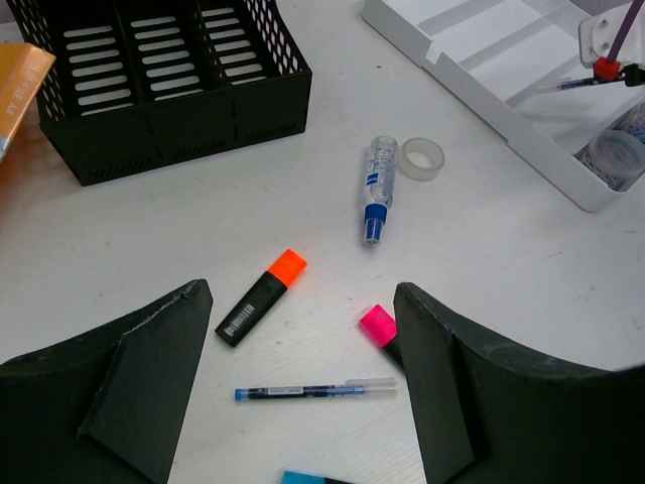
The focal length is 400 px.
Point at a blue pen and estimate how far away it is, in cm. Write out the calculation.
Pixel: (384, 385)
Endpoints: (235, 394), (395, 386)
Size in pixels = sqrt((395 - 235)^2 + (394 - 386)^2) = 160 px
Actual size ≈ 14.1 cm
Depth = focal length * actual size / size in pixels = 400 * 14.1 / 160 = 35.2 cm
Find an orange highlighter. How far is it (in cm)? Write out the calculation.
Pixel: (280, 276)
Endpoints: (222, 340), (299, 255)
Size in pixels = sqrt((299 - 222)^2 + (340 - 255)^2) = 115 px
Actual size ≈ 10.5 cm
Depth = focal length * actual size / size in pixels = 400 * 10.5 / 115 = 36.5 cm
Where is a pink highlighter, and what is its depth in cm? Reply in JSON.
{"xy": [379, 325], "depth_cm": 36.1}
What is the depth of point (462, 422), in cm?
8.0
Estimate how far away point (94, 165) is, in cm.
38.8
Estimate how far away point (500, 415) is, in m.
0.06
